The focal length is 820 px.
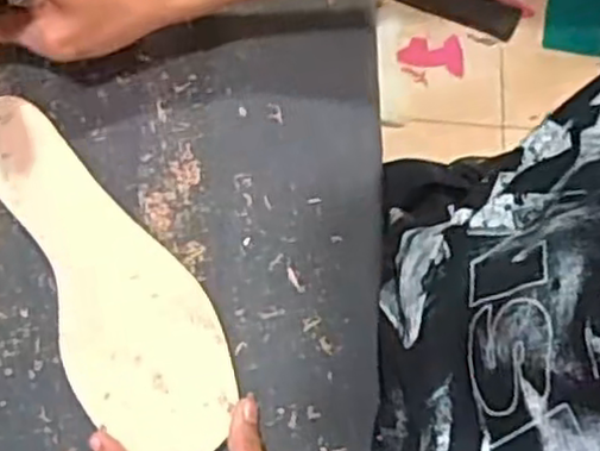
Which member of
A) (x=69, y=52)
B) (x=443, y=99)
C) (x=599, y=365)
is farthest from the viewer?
(x=443, y=99)

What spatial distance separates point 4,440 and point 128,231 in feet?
0.441

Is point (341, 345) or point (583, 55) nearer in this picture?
point (341, 345)

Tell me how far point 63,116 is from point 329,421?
24.2cm

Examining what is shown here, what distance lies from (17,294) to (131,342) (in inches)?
2.99

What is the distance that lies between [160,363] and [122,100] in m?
0.170

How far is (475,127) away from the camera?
155.7 cm

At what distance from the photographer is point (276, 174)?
495mm

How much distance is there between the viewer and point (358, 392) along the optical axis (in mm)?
455

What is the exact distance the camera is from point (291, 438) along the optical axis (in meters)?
0.443

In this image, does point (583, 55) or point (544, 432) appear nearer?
point (544, 432)

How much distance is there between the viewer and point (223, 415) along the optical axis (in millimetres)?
432

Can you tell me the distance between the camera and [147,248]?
46.2 centimetres

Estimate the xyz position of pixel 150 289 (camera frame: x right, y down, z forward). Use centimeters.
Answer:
(-8.4, 3.6, 45.1)

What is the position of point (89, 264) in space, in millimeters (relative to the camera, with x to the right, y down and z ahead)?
(-118, 22, 451)

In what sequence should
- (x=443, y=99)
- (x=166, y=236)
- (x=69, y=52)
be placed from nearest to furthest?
(x=69, y=52) < (x=166, y=236) < (x=443, y=99)

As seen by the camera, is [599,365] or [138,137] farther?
[138,137]

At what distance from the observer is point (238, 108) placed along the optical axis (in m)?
0.509

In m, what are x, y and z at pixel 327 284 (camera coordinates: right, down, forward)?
(0.015, 0.034, 0.474)

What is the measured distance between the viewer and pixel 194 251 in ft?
1.560

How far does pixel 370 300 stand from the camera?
1.548 ft

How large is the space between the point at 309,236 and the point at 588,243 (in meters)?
0.201

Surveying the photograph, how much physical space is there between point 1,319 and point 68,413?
0.218ft
